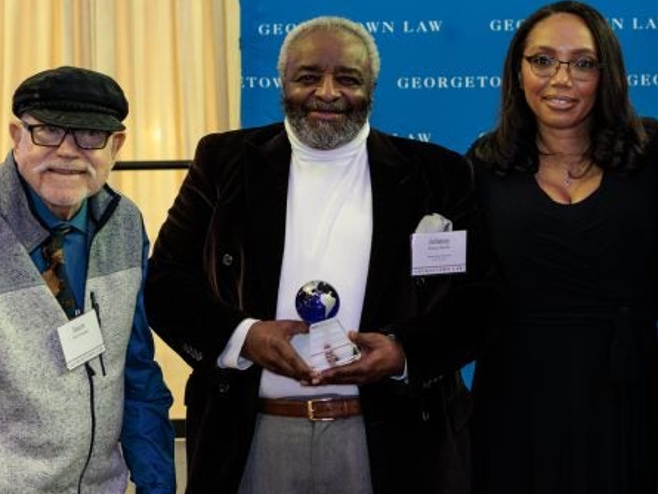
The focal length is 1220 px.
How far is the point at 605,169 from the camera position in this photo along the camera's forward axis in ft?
9.19

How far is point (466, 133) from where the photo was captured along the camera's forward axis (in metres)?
6.23

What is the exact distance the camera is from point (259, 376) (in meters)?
2.54

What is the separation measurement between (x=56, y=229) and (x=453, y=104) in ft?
13.0

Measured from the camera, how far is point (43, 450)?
7.87 feet

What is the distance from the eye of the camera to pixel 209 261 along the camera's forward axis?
102 inches

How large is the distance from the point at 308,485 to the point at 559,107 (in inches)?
40.2

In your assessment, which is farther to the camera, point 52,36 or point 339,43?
point 52,36

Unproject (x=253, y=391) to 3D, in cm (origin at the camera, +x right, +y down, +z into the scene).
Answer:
(-16, 30, 254)

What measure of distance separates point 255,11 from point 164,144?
0.85m

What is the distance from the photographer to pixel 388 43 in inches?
244

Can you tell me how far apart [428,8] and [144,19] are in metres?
1.50

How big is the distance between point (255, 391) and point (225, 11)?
4.16 m

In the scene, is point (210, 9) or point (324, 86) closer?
point (324, 86)

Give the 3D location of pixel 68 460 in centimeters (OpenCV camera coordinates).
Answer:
(-51, 42, 242)

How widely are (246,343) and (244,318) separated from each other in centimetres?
7

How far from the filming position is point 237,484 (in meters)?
2.54

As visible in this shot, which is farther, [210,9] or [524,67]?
[210,9]

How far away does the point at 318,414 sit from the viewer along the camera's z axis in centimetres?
251

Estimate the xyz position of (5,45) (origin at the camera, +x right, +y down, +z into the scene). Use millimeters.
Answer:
(-1710, -1069, 6592)

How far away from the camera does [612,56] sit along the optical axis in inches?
110
